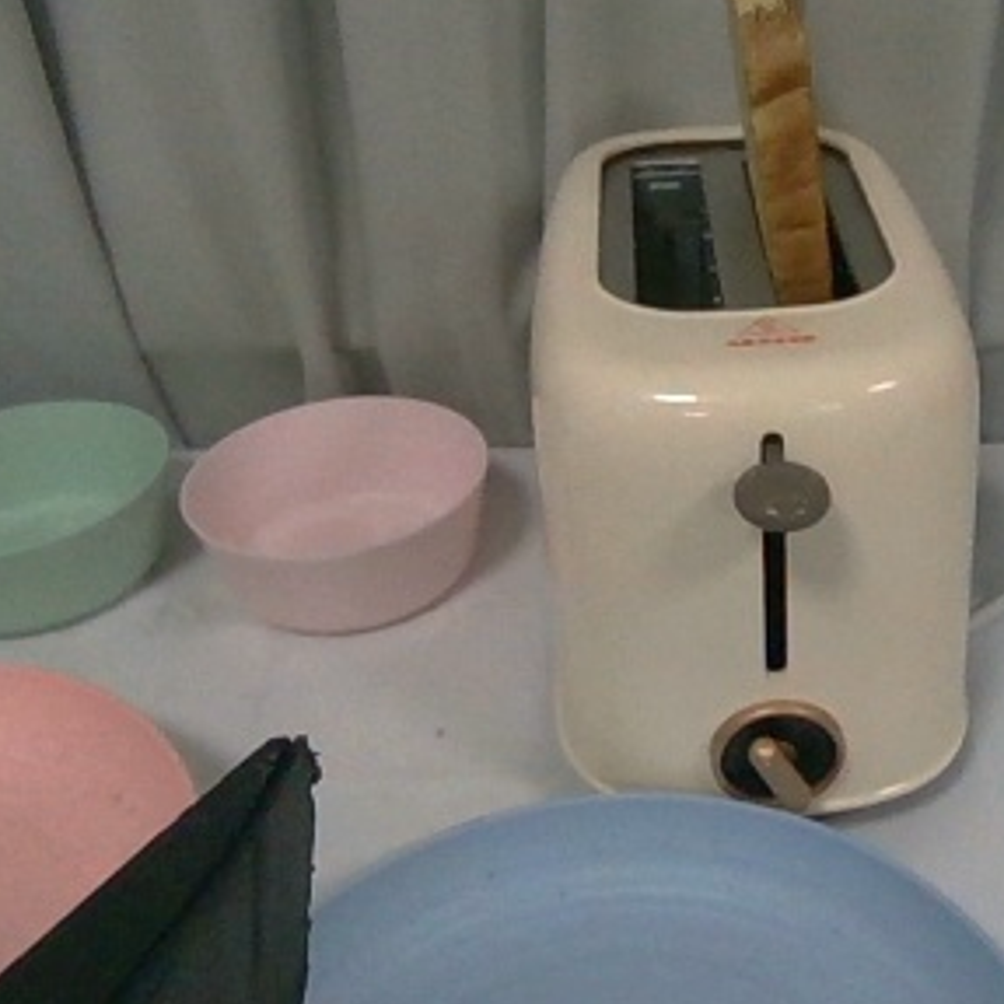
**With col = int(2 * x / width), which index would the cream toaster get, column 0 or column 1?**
column 1

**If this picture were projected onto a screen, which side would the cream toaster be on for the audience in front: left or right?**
right

